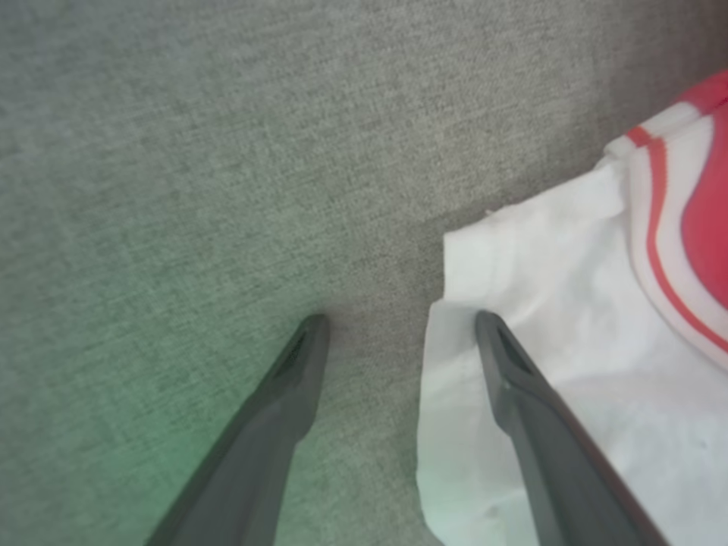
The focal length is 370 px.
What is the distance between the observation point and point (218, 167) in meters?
0.08

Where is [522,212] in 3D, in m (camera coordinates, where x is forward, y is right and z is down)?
(0.089, 0.040, -0.015)

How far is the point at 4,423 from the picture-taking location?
8.9 cm

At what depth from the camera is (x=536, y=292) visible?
3.81 inches

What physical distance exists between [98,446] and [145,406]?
0.59 inches

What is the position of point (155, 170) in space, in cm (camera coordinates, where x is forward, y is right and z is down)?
(8.0, -4.3, -2.1)

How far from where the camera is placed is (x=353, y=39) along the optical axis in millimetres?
79

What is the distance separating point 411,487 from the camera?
110mm

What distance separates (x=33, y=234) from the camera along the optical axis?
0.08 meters

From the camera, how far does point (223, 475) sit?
2.33 inches

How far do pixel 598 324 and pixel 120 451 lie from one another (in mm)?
127

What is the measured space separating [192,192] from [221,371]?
0.04 metres

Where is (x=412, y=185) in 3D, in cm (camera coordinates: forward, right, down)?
(8.8, 1.2, -2.1)

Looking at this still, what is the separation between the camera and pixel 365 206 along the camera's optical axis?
3.45 inches

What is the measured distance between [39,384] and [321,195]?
0.247 ft

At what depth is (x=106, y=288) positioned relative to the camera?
8.5cm

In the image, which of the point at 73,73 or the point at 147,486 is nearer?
the point at 73,73

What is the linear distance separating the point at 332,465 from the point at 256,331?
0.145ft

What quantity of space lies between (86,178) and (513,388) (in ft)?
0.32

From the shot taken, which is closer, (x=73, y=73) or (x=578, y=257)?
(x=73, y=73)
